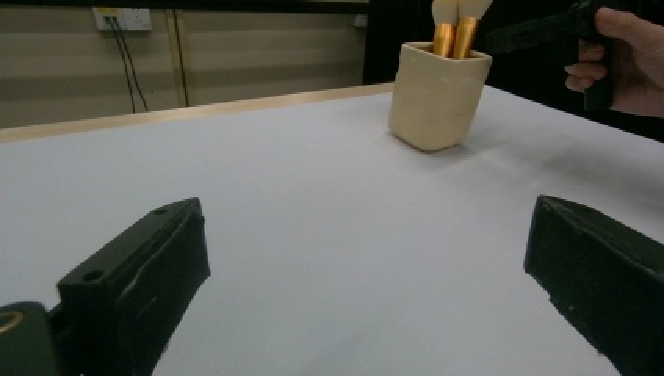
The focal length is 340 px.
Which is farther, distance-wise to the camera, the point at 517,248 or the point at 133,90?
the point at 133,90

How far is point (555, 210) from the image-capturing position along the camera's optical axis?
8.2cm

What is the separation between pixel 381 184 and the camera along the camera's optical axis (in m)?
0.336

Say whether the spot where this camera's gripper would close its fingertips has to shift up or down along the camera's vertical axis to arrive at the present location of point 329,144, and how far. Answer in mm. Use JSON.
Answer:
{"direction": "up", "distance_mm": 58}

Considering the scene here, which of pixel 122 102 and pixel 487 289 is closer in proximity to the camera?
pixel 487 289

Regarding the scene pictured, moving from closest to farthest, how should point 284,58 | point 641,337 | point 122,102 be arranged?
point 641,337 < point 122,102 < point 284,58

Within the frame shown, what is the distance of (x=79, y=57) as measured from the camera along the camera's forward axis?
3.846 feet

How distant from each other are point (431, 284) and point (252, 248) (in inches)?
5.04

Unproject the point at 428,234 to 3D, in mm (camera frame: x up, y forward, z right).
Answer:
(-37, 278, 78)

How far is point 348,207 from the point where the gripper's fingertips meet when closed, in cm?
18.6

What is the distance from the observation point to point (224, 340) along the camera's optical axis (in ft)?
0.608

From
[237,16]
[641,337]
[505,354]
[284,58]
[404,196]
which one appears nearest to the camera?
[641,337]

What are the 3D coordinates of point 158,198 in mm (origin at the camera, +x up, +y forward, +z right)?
(-8, 285, -146)

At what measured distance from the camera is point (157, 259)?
2.67 inches

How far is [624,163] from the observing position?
430 mm

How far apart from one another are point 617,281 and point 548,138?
19.29 inches

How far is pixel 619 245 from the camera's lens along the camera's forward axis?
67 mm

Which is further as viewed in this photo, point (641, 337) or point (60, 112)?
point (60, 112)

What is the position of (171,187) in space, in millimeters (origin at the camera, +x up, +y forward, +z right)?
(1, 301, -143)

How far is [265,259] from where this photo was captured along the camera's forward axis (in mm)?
238

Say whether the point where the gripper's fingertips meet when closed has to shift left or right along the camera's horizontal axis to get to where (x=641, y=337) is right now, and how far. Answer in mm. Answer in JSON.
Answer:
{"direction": "right", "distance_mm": 47}

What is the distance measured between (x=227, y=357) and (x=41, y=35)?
1398mm

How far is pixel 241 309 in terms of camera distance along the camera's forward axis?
0.203 metres

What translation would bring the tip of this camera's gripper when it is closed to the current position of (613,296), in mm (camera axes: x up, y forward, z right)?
(-14, -46, 47)

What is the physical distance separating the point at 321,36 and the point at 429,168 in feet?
5.005

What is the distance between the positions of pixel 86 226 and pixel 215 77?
4.611 ft

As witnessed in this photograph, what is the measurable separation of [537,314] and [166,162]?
33.6 centimetres
